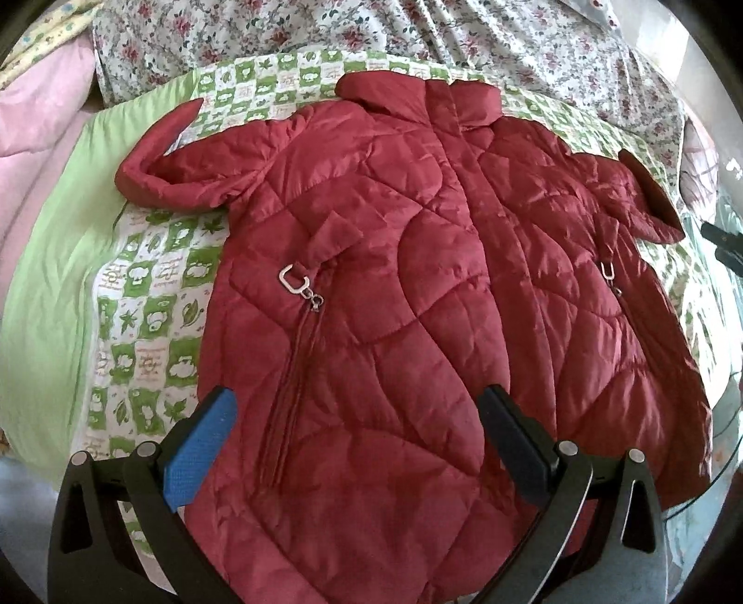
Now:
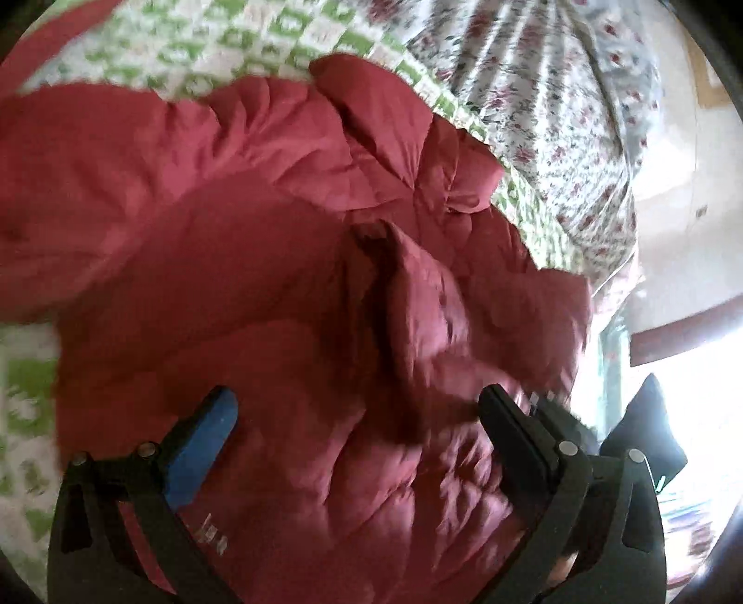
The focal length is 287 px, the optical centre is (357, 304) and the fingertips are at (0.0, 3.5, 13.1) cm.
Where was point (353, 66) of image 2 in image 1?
[353, 78]
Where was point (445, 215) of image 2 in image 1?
[463, 132]
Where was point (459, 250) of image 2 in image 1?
[487, 149]
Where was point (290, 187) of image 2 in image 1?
[336, 134]
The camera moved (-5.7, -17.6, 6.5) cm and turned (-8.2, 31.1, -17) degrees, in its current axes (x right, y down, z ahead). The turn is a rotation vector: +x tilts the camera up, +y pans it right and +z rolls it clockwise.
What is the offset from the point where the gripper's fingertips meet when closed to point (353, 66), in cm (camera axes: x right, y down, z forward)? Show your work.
In image 1: (353, 78)
Lens distortion: too large to triangulate
Depth ≈ 19.1 cm
Right of the camera ≈ -0.4 cm
Down from the camera ≈ -21.3 cm
Offset = (right, down, depth) − fingertips = (-0.4, -21.3, 19.1) − (0.0, 3.5, 13.1) = (-0.4, -24.8, 6.0) cm
Between the fingers? no
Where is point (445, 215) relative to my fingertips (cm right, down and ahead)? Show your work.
In image 1: (463, 132)
Lens distortion: too large to triangulate
Depth ≈ 29.3 cm
Right of the camera ≈ 9.6 cm
Down from the camera ≈ -9.7 cm
Offset = (right, down, depth) − fingertips = (9.6, -9.7, 29.3) − (0.0, 3.5, 13.1) = (9.6, -13.2, 16.2) cm
Between the fingers? no
